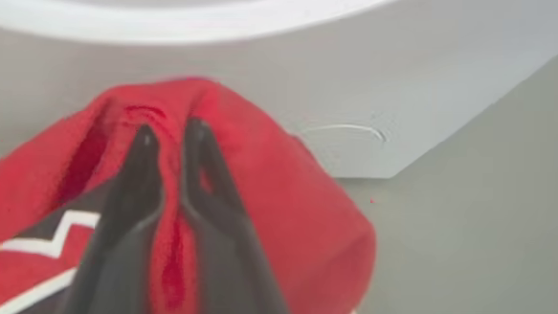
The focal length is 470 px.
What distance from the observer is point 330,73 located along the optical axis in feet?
1.092

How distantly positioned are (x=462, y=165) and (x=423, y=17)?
0.357 metres

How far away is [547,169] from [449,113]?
30.7 cm

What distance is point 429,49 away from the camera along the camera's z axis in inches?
12.84

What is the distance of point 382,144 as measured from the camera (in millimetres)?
451

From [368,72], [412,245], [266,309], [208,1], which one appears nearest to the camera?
[266,309]

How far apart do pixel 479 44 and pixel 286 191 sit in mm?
270

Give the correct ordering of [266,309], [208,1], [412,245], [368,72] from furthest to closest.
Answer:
[412,245] → [368,72] → [208,1] → [266,309]

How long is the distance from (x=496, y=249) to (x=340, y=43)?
1.214 ft

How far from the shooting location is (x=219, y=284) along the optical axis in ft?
0.236

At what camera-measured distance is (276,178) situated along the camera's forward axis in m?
0.106

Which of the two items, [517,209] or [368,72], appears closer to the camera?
[368,72]

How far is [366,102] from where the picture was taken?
37.9cm

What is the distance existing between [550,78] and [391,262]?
40.9cm

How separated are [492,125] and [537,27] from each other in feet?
1.156

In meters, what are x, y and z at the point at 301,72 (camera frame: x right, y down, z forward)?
(0.014, -0.057, 0.324)

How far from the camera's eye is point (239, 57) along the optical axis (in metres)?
0.298

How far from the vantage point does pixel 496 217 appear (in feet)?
1.948

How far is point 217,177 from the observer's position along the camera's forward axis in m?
0.091

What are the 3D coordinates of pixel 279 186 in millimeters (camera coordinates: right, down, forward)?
(0, 6, 106)

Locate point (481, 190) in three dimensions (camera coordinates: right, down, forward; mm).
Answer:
(229, 37, 605)

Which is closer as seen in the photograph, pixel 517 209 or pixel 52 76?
pixel 52 76

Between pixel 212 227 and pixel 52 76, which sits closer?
pixel 212 227
